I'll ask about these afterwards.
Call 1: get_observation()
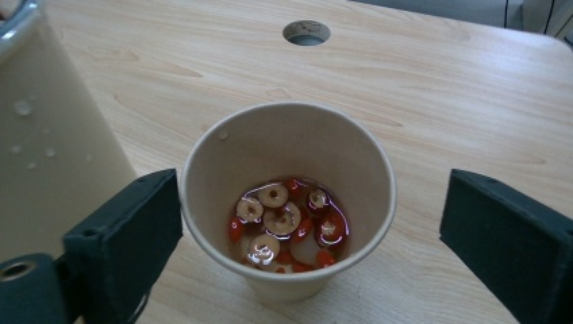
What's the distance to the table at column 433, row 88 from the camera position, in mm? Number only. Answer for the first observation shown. 252
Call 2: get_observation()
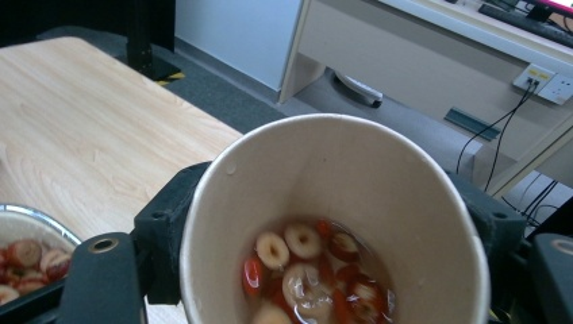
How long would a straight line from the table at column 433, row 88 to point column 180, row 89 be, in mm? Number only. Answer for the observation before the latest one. 219
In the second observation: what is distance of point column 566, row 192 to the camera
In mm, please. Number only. 1551
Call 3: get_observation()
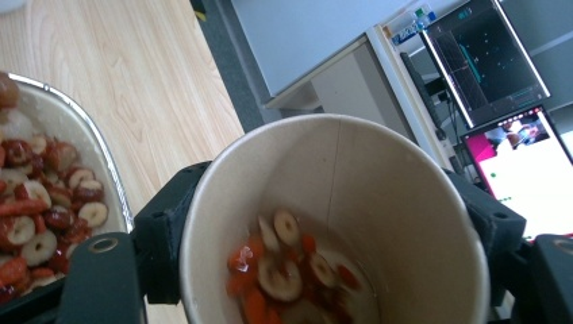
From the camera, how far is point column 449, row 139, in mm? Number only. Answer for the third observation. 1688
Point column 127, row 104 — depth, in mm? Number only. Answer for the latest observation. 347
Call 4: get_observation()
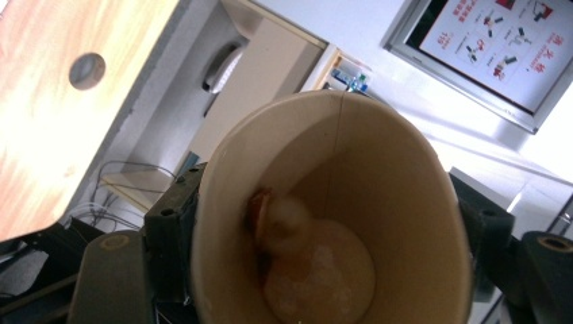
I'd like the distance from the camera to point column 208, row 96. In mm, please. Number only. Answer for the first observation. 248
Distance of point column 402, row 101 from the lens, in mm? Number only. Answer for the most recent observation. 1588
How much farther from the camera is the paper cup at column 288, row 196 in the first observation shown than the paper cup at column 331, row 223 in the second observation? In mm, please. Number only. 26
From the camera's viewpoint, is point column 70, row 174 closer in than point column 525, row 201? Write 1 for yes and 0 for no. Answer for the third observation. 1
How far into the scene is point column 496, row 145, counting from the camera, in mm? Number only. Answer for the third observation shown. 1472
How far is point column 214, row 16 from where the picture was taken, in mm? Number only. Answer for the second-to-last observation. 1667
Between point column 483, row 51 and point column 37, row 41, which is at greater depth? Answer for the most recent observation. point column 483, row 51
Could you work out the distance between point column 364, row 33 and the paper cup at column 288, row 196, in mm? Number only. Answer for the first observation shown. 232
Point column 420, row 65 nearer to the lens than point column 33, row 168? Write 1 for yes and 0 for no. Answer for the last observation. 0
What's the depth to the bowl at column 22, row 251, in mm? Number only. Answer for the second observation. 169
